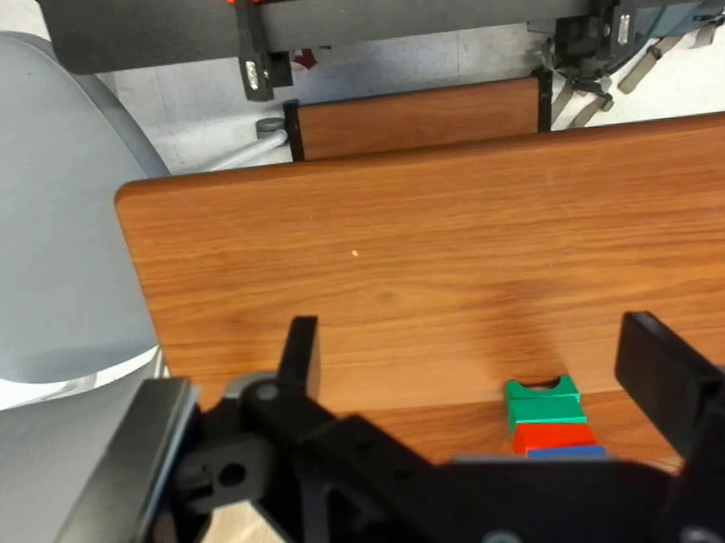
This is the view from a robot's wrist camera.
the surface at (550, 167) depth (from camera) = 43.6 centimeters
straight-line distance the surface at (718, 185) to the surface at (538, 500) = 45.0 centimeters
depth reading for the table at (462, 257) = 47.2 centimeters
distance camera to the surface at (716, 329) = 49.9 centimeters
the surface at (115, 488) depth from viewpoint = 8.7 centimeters
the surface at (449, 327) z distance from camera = 50.6 centimeters
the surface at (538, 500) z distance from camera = 8.5 centimeters
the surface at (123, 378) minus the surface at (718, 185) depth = 50.1 centimeters
